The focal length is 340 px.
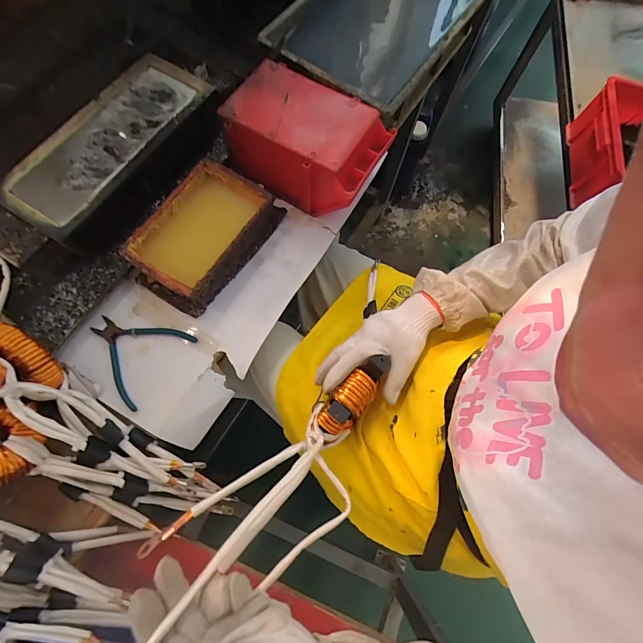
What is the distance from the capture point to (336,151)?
1.604 ft

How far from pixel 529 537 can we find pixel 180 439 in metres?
0.436

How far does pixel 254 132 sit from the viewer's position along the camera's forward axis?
0.498m

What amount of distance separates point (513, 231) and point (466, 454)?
1386 mm

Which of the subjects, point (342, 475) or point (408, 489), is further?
point (342, 475)

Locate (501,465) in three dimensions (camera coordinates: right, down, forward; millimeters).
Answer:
(119, 94, 224)

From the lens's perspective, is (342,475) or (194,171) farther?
(194,171)

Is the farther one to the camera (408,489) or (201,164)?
(201,164)

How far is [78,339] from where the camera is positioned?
0.502m

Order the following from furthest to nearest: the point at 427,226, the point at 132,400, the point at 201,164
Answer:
1. the point at 427,226
2. the point at 201,164
3. the point at 132,400

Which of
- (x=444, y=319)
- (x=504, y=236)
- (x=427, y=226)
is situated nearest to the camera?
(x=444, y=319)

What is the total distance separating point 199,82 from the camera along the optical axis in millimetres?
566

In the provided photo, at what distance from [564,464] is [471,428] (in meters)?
0.068

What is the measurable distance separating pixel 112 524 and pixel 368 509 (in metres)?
0.350

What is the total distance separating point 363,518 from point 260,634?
213 millimetres

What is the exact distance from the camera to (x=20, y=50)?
2.257 ft

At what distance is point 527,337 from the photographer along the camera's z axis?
0.849 ft

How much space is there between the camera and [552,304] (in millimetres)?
256

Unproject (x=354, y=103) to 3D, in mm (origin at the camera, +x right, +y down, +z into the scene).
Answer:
(49, -326, 511)

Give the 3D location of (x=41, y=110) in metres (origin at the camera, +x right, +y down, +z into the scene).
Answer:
(-0.515, -0.388, 0.628)

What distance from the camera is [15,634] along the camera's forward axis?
34.6 cm

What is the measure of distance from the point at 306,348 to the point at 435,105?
1.268 metres

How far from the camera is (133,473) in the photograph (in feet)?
1.440
